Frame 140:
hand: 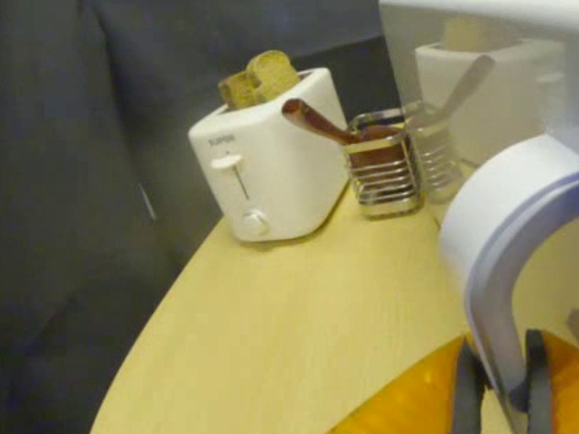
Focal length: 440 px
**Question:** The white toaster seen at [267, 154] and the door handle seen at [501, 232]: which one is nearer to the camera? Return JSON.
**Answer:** {"result": "door handle"}

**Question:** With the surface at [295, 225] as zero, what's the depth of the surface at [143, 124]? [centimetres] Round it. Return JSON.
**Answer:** {"result_cm": 39}

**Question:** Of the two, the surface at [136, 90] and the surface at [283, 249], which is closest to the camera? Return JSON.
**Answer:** {"result": "surface at [283, 249]"}

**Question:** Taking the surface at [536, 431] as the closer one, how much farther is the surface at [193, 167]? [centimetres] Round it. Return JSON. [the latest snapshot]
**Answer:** {"result_cm": 83}

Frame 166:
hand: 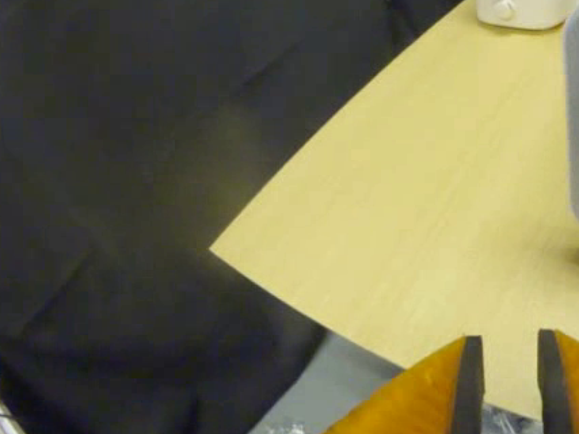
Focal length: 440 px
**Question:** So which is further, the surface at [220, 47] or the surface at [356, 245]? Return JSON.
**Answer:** {"result": "surface at [220, 47]"}

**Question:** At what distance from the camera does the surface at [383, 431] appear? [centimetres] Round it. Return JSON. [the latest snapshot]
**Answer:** {"result_cm": 10}

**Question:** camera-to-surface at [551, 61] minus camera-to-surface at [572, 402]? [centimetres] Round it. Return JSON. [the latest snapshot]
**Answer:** {"result_cm": 31}

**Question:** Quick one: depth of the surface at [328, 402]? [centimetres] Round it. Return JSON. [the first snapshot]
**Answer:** {"result_cm": 30}

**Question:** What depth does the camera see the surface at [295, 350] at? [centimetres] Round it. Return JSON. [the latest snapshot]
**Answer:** {"result_cm": 118}

